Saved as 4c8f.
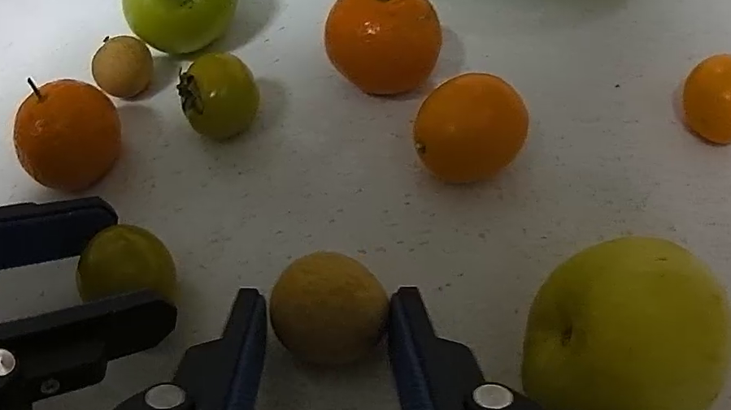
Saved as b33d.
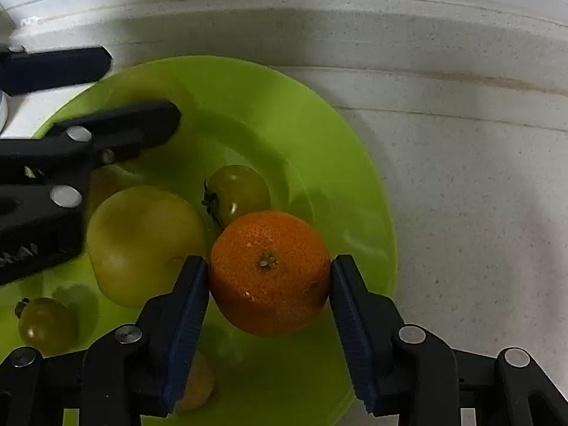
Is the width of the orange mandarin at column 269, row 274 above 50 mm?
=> No.
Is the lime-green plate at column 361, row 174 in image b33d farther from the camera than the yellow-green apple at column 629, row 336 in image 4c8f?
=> Yes.
